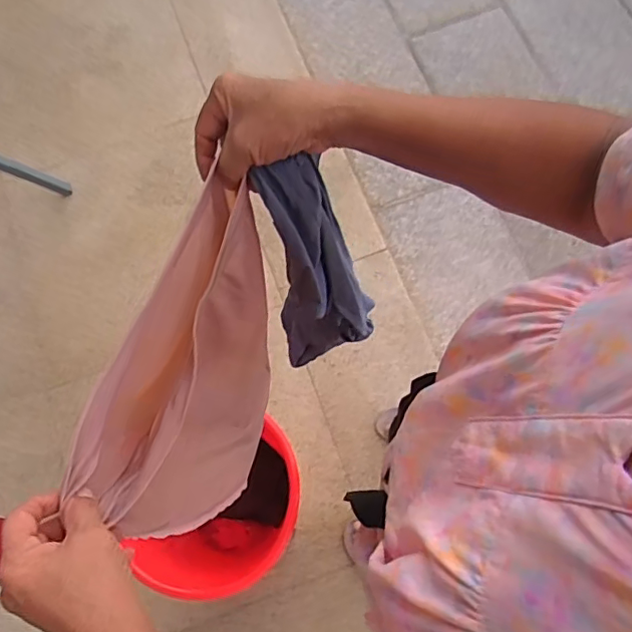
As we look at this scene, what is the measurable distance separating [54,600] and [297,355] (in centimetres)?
42.0

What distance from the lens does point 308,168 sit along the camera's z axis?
0.418 meters

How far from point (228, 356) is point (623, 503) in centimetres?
35.9

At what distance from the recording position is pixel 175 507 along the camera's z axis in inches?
20.17

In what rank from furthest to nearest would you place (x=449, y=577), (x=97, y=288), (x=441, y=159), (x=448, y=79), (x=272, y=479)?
(x=448, y=79) > (x=97, y=288) > (x=272, y=479) > (x=441, y=159) > (x=449, y=577)

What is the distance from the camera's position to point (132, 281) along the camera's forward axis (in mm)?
1438

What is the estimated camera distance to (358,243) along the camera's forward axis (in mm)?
1451

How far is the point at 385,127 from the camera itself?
375mm

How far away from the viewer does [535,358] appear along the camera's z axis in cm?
30.1

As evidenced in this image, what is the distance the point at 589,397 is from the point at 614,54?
1490 mm

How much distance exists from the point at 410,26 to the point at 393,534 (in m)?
1.616

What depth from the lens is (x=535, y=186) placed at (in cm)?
38.8

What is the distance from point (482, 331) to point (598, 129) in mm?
151

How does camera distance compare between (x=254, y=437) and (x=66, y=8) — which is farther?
(x=66, y=8)

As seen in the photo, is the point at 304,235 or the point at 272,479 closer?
the point at 304,235

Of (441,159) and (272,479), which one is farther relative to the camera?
(272,479)

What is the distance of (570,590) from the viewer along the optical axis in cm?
21.7

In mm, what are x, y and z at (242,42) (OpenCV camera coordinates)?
(-216, -802, 1646)

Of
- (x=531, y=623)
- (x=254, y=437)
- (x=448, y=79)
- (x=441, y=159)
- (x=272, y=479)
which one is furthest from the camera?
(x=448, y=79)

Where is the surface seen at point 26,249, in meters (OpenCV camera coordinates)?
(-0.773, -0.178, 1.497)

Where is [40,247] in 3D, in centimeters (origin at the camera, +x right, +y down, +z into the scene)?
(-73.7, -18.4, 149.9)

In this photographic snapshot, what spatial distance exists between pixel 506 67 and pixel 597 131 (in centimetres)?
138.5

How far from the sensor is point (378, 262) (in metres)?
1.421
